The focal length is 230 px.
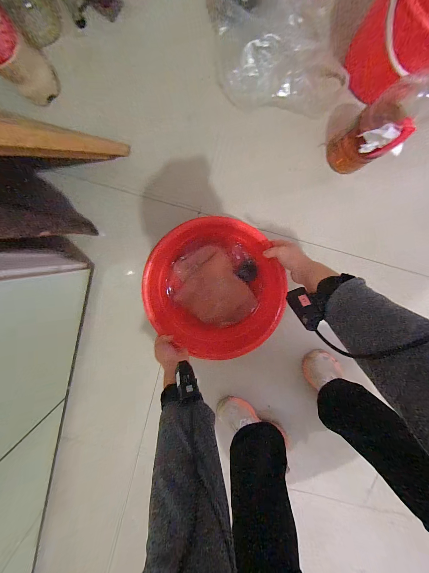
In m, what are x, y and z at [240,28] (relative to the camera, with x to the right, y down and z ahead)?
(0.061, -0.612, 0.535)

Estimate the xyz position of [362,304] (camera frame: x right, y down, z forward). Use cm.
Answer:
(19.0, 2.3, 29.0)

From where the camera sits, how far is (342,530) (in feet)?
2.774

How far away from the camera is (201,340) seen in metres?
0.599

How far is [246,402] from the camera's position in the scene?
71.7 cm

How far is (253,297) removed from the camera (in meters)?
0.638

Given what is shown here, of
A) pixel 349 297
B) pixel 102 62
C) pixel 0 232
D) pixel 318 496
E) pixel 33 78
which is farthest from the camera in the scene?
pixel 318 496

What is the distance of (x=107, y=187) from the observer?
662 millimetres

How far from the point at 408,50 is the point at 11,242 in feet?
2.777

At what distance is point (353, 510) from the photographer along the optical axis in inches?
33.97

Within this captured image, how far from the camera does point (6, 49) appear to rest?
433mm

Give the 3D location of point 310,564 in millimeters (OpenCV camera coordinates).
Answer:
(343, 994, 806)

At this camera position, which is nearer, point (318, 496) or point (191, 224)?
point (191, 224)

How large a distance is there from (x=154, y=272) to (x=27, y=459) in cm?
57.8

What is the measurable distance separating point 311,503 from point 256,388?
0.621 m

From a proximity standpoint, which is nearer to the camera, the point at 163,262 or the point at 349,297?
the point at 349,297

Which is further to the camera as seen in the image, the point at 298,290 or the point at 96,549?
the point at 96,549

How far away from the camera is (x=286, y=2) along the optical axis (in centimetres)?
49.9

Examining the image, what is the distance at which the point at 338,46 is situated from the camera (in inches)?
24.88

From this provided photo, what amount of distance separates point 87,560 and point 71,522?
7.13 inches

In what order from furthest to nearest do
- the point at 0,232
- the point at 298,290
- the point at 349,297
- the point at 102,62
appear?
the point at 102,62 > the point at 0,232 > the point at 298,290 > the point at 349,297

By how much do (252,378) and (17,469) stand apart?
25.40 inches

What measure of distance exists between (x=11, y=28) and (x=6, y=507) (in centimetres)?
104.7
